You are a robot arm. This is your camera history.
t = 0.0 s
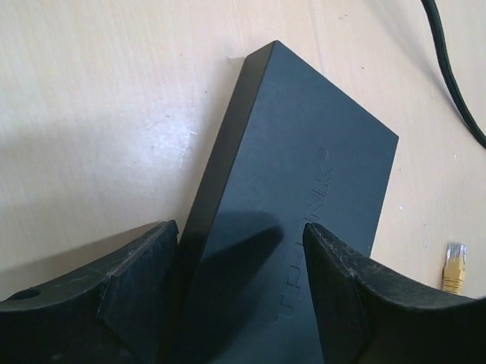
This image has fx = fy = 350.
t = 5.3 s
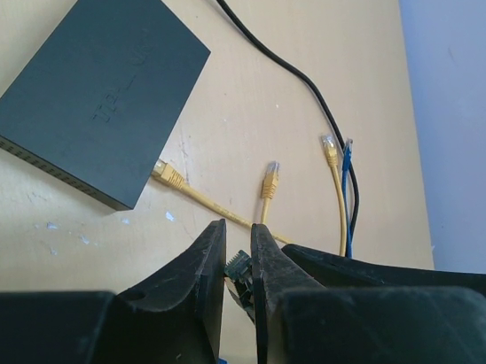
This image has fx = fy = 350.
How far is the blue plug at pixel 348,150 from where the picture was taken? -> 48.5cm.
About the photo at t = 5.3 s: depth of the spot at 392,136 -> 63.3cm.
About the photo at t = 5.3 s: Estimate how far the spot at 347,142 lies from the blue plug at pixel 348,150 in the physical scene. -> 1.3cm.
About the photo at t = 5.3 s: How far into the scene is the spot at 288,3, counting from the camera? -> 44.1cm.
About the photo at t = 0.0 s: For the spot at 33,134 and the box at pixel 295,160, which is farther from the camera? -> The box at pixel 295,160.
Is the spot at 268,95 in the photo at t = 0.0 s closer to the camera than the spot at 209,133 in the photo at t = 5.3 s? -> Yes.
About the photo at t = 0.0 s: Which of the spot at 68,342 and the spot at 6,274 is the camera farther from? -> The spot at 6,274.
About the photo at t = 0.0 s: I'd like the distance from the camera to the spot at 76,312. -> 7.0cm.
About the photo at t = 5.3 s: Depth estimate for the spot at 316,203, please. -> 44.1cm.
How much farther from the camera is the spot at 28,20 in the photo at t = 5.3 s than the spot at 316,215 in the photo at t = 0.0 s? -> 6.7cm.
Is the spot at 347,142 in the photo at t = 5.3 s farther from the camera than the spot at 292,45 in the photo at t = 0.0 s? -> Yes.
